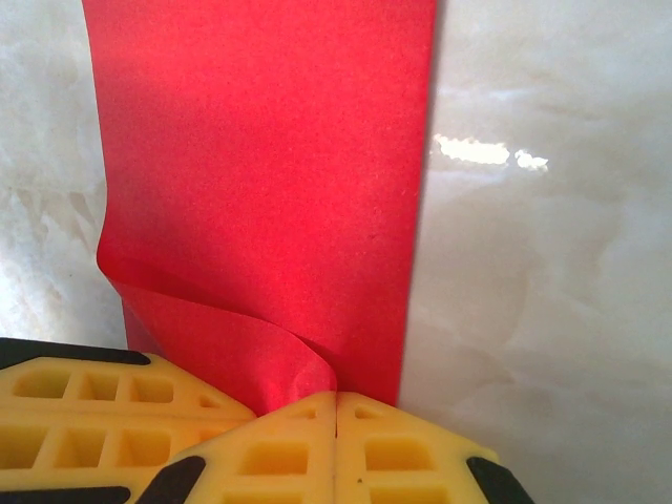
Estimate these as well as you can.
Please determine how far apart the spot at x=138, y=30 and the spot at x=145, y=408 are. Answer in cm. about 8.8 centimetres
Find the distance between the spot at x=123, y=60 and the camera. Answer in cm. about 10.0 centimetres
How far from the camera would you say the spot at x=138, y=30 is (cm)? about 9.5 centimetres
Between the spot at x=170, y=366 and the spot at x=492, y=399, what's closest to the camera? the spot at x=492, y=399
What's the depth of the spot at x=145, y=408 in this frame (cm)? about 9.5 centimetres
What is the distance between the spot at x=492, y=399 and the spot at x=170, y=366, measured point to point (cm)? about 8.3 centimetres
